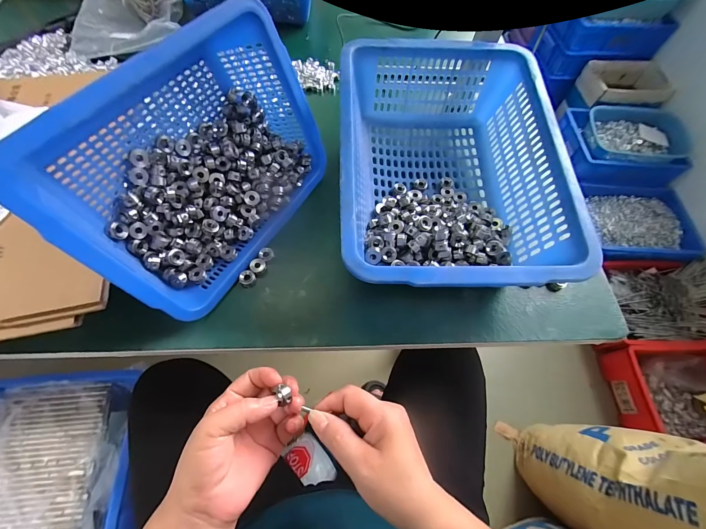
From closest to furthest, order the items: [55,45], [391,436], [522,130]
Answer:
1. [391,436]
2. [522,130]
3. [55,45]

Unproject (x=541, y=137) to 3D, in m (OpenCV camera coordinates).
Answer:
(0.242, -0.163, 0.401)

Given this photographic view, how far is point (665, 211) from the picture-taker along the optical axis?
4.488 feet

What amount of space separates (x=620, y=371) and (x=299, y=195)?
1.284m

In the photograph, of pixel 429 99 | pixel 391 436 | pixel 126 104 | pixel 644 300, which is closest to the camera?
pixel 391 436

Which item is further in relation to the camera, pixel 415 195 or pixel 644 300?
pixel 644 300

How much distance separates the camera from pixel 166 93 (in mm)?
365

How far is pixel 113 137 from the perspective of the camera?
336mm

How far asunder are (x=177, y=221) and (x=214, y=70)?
7.84 inches

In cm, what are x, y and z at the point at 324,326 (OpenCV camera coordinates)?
(-3.5, 7.7, 38.7)

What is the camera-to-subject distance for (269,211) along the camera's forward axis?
0.437 m

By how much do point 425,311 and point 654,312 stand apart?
1.286 m

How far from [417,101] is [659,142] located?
1.448 m

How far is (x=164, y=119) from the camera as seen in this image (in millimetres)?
371

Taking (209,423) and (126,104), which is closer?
(209,423)

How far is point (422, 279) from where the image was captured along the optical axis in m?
0.305

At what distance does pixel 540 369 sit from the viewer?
102.3 cm

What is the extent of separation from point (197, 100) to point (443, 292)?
1.321 feet

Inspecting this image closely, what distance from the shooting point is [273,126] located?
45.3 cm

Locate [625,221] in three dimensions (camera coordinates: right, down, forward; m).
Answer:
(1.118, -0.175, 1.282)

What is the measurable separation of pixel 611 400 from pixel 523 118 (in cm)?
117.6

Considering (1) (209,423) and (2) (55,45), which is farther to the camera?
(2) (55,45)

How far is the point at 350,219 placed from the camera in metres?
0.326
